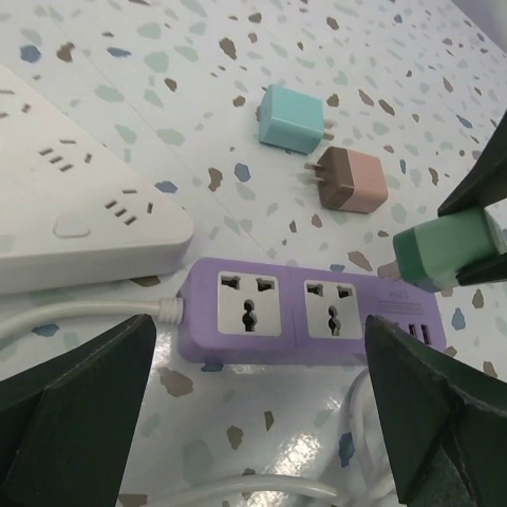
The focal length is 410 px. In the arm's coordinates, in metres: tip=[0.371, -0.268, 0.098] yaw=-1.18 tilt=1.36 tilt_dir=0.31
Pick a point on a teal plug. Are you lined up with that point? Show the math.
Teal plug: at (292, 118)
Spot straight below the gripper: (209, 377)
Error right in the image ≈ 0.040 m
Error up in the image ≈ 0.178 m
Image right, in the arm's axes = (cos(yaw), sin(yaw)) = (cos(-1.18), sin(-1.18)) = (0.381, -0.925)
Image up, in the arm's axes = (-sin(yaw), cos(yaw)) = (0.925, 0.381)
Move = error right · image right + error up · image up = 0.040 · (0.381, -0.925) + 0.178 · (0.925, 0.381) = (0.180, 0.031) m
Goal = tip + move = (0.371, -0.268) + (0.180, 0.031) = (0.551, -0.237) m
Length of the move = √(0.180² + 0.031²) = 0.183 m
Lined up (within 0.02 m)? 0.183 ≥ 0.02, so no
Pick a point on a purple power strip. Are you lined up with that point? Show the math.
Purple power strip: at (409, 306)
Spot straight below the gripper: (209, 377)
Error right in the image ≈ 0.115 m
Error up in the image ≈ 0.046 m
Image right, in the arm's axes = (cos(yaw), sin(yaw)) = (cos(-1.18), sin(-1.18)) = (0.381, -0.925)
Image up, in the arm's axes = (-sin(yaw), cos(yaw)) = (0.925, 0.381)
Move = error right · image right + error up · image up = 0.115 · (0.381, -0.925) + 0.046 · (0.925, 0.381) = (0.086, -0.089) m
Goal = tip + move = (0.371, -0.268) + (0.086, -0.089) = (0.457, -0.357) m
Length of the move = √(0.086² + (-0.089)²) = 0.124 m
Lined up (within 0.02 m)? 0.124 ≥ 0.02, so no
